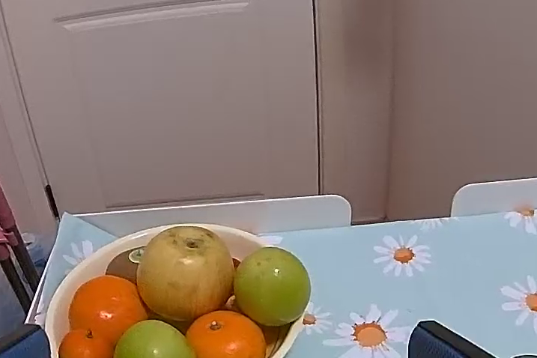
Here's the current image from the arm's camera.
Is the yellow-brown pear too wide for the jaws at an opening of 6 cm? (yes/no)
Yes.
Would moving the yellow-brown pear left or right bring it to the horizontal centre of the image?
Right.
